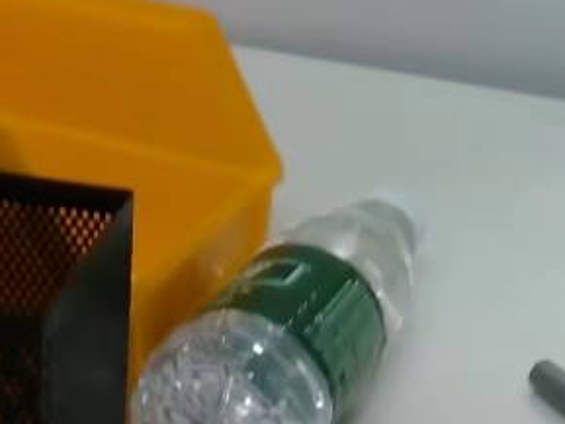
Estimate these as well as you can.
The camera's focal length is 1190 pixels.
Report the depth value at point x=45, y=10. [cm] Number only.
48.4

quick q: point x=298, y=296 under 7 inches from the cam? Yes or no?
no

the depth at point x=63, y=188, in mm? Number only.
340

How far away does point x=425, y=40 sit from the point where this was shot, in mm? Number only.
828

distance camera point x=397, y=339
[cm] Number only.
48.4

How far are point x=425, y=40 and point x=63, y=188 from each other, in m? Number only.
0.526

